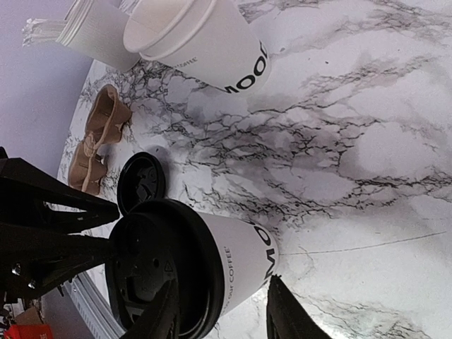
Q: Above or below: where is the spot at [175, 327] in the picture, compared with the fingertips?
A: Below.
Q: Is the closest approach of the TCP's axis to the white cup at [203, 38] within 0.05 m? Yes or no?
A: No.
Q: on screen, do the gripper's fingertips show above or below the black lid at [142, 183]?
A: Below.
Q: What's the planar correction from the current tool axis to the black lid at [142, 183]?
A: 0.106 m left / 0.072 m down.
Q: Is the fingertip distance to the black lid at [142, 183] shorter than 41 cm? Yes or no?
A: Yes.
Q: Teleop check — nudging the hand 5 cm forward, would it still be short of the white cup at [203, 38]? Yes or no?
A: Yes.
